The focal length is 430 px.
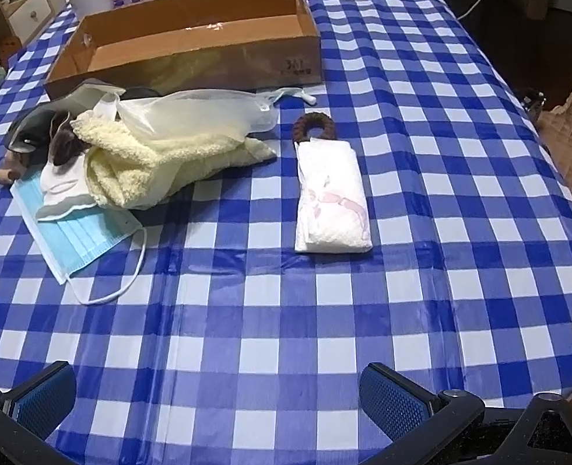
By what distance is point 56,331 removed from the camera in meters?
0.319

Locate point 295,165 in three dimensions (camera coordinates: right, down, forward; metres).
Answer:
(0.010, -0.064, 0.421)

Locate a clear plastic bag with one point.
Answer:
[195, 115]

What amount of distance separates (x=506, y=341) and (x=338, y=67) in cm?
38.5

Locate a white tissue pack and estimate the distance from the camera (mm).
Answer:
(330, 201), 365 mm

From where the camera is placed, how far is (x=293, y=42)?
0.459 meters

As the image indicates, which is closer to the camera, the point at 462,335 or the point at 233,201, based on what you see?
the point at 462,335

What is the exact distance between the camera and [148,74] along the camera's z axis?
46.7cm

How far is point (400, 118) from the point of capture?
46.0 centimetres

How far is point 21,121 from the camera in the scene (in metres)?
0.394

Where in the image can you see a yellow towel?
(160, 158)

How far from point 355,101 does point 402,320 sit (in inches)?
10.72

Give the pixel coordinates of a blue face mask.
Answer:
(79, 237)

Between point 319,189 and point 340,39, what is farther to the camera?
point 340,39

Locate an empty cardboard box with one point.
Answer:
[189, 39]

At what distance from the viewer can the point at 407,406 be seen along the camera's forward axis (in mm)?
101

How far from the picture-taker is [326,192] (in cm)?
37.1

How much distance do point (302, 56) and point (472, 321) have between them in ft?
1.102

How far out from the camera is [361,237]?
0.343 meters

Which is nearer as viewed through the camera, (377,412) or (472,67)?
(377,412)

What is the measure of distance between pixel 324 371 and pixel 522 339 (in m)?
0.162

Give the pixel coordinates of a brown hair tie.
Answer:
[314,122]

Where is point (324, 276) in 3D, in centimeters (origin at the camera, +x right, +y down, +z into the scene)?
(3.1, 3.5, 34.3)
